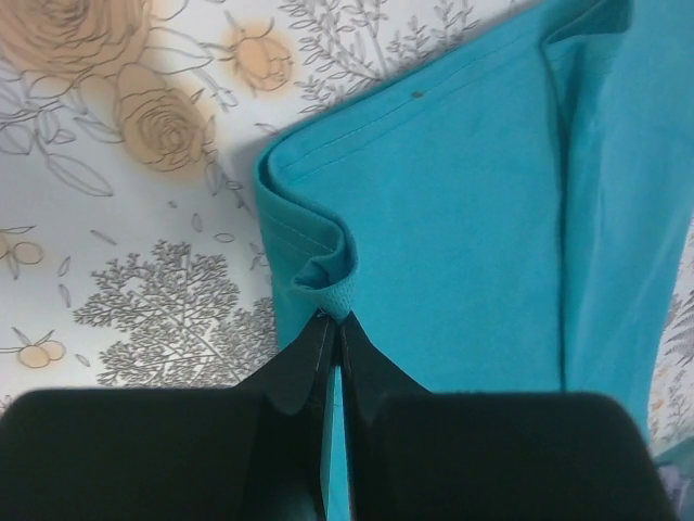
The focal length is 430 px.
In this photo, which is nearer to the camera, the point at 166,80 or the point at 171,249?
the point at 166,80

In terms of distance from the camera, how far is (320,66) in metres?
0.148

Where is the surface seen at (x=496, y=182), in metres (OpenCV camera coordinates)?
(0.077, -0.040, 0.206)

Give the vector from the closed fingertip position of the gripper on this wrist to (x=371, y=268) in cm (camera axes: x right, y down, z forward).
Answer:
(1.7, -1.6, 5.2)

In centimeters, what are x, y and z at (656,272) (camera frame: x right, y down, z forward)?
(23.0, 0.6, 30.4)

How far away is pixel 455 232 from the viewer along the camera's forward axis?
0.212 meters

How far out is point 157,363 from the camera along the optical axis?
0.181 metres

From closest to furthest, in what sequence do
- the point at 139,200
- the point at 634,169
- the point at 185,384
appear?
the point at 139,200
the point at 185,384
the point at 634,169

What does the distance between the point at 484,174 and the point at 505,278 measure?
0.073m

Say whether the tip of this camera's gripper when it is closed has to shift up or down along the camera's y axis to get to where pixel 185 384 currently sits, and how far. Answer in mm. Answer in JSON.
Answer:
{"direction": "down", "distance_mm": 36}

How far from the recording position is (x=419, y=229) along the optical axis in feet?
0.659

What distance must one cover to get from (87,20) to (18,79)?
25mm

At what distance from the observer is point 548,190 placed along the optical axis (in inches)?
8.78

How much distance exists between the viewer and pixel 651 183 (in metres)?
0.255

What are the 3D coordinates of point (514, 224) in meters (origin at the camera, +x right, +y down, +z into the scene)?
(0.094, -0.021, 0.225)

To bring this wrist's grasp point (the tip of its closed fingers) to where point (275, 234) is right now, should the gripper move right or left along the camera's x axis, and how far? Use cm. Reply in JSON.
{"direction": "left", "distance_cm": 2.2}

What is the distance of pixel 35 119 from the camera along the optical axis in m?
0.123

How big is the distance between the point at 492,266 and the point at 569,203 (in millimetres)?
53

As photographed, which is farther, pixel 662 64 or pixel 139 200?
pixel 662 64

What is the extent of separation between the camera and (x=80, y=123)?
0.128m

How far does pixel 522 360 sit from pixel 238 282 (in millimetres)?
215

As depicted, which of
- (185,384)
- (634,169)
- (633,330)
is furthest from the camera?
(633,330)

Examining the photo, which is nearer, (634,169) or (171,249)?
(171,249)

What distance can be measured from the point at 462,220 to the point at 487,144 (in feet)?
0.123

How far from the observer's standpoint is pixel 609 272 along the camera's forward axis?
281 mm

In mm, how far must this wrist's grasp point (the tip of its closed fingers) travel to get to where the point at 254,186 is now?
56

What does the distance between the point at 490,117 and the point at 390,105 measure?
0.052 m
